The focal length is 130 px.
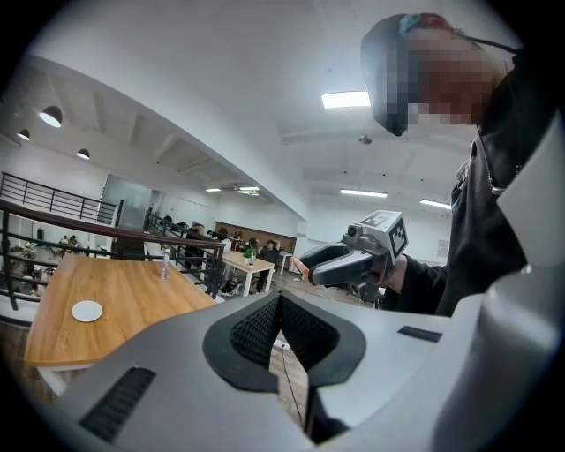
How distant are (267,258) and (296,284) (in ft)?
3.63

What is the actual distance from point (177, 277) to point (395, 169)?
13.642ft

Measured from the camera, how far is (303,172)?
3.61m

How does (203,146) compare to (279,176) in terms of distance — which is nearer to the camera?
(203,146)

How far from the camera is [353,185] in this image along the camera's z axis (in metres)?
3.53

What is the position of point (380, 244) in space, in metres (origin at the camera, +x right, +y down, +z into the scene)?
(0.160, 0.024, 0.189)

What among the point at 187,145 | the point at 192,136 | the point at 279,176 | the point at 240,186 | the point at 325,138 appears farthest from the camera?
the point at 240,186

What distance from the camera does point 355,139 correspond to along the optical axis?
192.3 cm

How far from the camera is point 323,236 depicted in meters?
4.25

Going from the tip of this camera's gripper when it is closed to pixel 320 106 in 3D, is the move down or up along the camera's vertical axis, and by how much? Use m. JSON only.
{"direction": "up", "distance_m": 1.981}

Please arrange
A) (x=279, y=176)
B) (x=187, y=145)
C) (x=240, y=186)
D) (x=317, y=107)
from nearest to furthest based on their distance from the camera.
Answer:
(x=317, y=107), (x=279, y=176), (x=187, y=145), (x=240, y=186)

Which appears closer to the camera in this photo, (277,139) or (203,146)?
(203,146)

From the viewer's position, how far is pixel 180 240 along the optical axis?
1.20 m

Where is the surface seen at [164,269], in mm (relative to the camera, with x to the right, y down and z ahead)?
(-843, 293, 765)

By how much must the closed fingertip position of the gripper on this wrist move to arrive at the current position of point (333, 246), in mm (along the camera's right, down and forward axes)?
(87, -21, 125)

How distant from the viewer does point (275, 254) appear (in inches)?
134.79

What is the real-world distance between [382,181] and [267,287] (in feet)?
12.29

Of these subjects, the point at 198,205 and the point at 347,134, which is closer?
the point at 347,134

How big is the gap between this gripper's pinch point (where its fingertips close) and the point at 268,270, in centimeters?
235.2

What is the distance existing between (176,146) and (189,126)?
3.78 meters

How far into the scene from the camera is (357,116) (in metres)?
1.59

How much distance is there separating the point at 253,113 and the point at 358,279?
8.218 feet

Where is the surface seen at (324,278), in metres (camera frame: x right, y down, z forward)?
(0.057, 0.066, 0.168)

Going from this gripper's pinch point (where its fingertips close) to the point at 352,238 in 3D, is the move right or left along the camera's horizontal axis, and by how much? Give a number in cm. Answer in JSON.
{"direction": "right", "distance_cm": 12.2}

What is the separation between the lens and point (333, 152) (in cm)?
258.8

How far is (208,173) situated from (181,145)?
164.0 cm

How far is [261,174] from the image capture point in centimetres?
214.7
